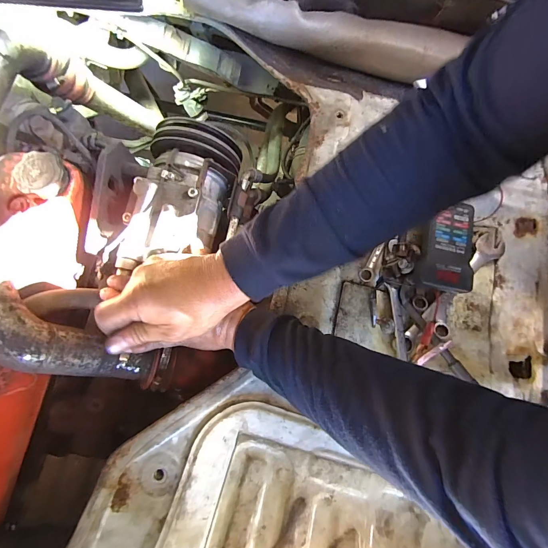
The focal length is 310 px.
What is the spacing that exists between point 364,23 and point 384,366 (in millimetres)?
441

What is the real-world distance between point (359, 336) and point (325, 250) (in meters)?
0.175

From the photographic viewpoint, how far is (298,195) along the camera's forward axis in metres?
0.282

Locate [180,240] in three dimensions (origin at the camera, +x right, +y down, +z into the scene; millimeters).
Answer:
(-122, -44, 406)

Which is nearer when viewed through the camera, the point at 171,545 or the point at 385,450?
the point at 385,450

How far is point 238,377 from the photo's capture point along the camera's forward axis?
374 millimetres

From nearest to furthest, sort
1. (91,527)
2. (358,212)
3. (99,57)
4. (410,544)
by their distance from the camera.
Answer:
(358,212) < (91,527) < (410,544) < (99,57)

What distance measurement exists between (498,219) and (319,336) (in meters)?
0.322

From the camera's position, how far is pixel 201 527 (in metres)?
0.320

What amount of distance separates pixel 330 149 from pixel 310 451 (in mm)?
392

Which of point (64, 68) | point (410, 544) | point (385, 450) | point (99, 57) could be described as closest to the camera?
point (385, 450)

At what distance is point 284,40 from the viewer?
0.429 meters

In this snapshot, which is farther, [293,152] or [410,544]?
[293,152]

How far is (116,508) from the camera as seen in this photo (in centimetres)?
32.6

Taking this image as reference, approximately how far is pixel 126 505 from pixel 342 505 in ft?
0.752

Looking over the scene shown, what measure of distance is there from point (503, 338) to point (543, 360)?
0.152ft

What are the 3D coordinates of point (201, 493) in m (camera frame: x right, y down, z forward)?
(-0.075, 0.227, 0.328)

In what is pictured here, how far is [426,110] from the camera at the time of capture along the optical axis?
239 mm

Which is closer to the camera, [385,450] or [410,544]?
[385,450]

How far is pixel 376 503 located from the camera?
13.64 inches

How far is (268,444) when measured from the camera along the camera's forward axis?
14.13 inches

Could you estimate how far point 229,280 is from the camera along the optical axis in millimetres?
288

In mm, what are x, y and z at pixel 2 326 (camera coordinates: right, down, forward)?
(-248, 48, 285)
